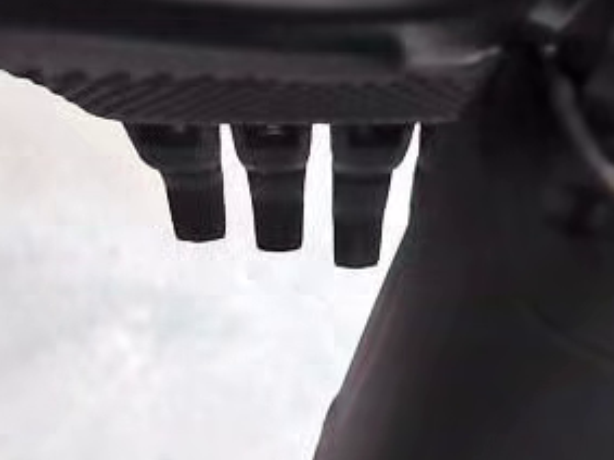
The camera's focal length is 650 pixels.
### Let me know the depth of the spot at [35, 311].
approximately 12.2 inches

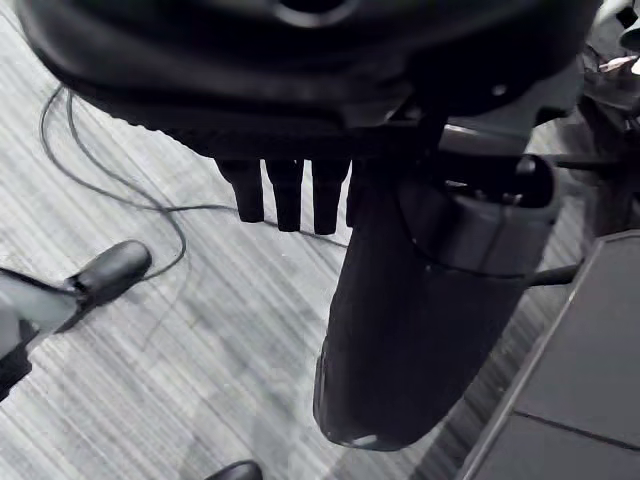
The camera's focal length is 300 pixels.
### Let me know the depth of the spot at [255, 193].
approximately 5.2 inches

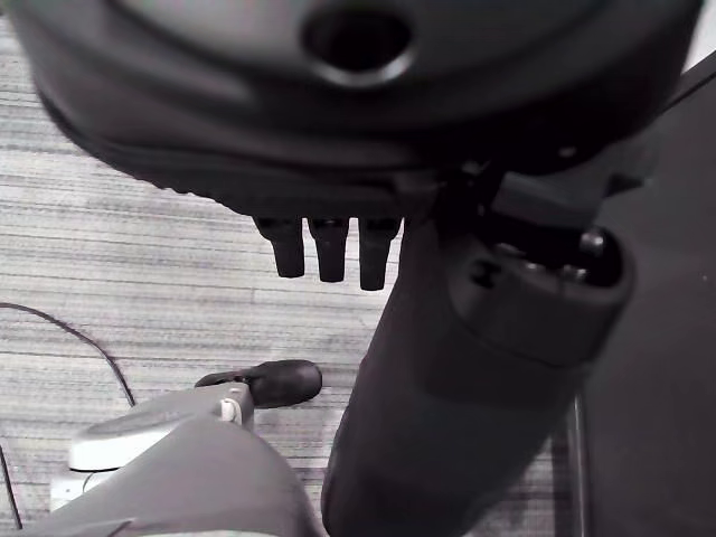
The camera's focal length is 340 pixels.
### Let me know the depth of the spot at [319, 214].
approximately 3.0 inches

